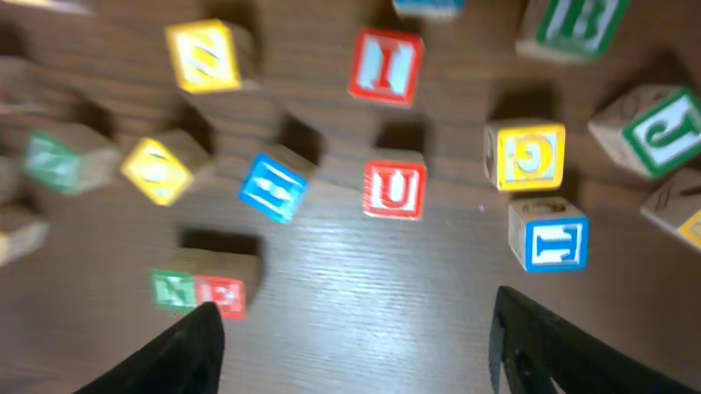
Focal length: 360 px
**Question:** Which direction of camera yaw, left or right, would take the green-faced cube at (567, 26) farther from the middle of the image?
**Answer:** Left

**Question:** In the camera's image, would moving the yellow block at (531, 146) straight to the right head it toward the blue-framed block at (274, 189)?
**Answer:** No

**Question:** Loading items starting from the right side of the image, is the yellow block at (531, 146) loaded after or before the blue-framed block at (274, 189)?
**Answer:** Before

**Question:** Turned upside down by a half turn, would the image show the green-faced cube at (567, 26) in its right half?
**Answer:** No

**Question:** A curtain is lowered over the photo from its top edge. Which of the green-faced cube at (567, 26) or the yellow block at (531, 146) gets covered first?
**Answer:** The green-faced cube

